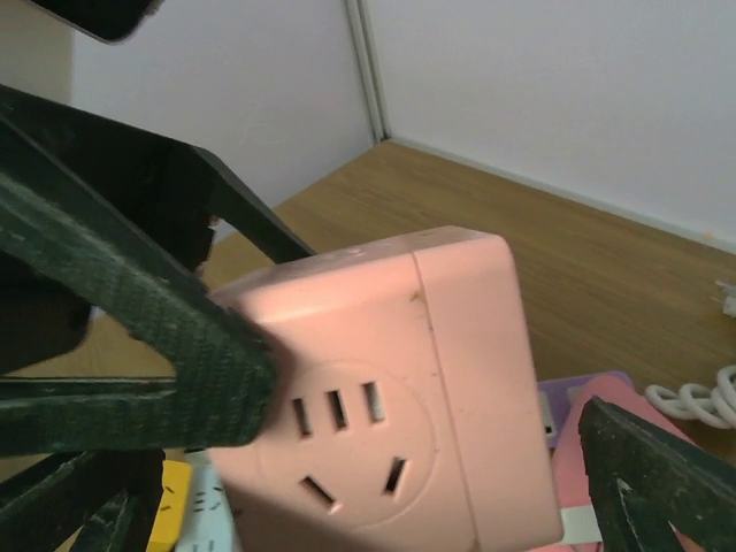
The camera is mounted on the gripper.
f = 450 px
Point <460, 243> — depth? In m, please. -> It's about 0.077 metres away.
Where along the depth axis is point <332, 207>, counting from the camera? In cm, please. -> Estimated at 67.8 centimetres.
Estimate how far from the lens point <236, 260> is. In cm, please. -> About 63.2 centimetres.
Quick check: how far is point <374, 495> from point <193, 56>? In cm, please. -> 65.6 centimetres
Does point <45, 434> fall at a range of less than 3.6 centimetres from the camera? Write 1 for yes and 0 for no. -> 0
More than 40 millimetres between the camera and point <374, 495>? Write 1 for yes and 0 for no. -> 1
